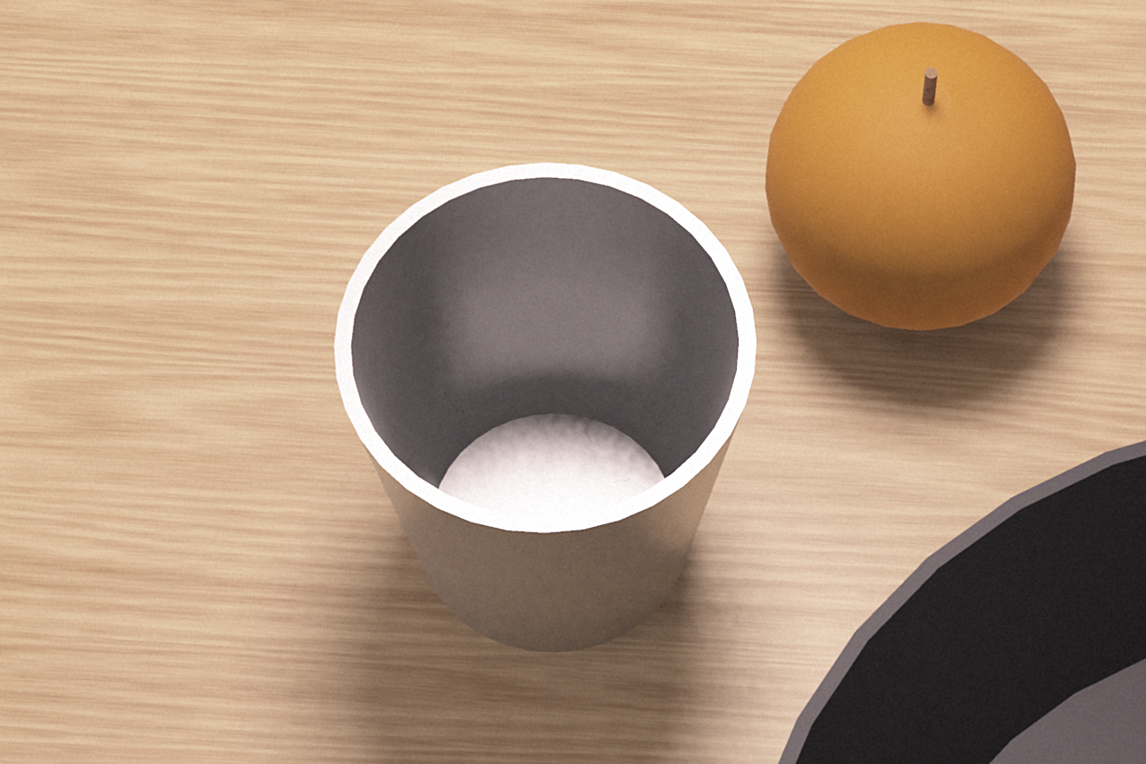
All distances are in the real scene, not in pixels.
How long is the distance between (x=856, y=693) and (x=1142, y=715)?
69 mm

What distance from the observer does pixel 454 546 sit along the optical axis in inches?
30.54

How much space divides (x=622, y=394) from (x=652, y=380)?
0.041 feet

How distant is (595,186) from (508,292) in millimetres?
37

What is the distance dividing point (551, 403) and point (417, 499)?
0.091 m

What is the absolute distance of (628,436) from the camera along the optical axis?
84.6cm

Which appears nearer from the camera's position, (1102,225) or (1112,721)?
(1112,721)

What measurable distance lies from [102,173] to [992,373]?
0.193 meters

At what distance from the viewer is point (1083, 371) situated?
0.856 meters

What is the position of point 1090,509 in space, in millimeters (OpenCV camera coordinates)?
(100, 25, 798)

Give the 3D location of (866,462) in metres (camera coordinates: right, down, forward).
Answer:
(0.060, 0.017, 0.847)

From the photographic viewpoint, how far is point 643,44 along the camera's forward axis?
896 millimetres

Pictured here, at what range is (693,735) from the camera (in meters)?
0.818

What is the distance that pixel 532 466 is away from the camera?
843 millimetres

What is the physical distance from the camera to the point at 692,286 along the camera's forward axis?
79.2cm

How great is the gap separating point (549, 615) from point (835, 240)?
3.74 inches

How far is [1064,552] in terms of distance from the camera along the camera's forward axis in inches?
31.49

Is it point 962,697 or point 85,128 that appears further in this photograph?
point 85,128

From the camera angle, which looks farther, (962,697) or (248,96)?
(248,96)

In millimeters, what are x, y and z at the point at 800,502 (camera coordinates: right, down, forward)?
(46, 24, 843)

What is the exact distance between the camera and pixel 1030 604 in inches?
31.56
